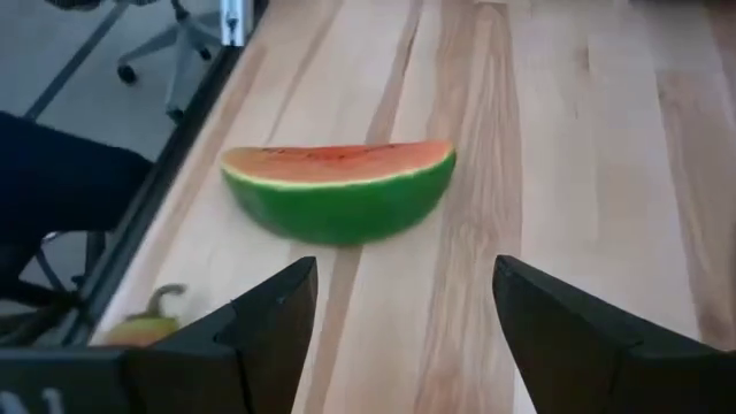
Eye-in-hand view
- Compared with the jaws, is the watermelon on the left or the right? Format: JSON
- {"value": "left"}
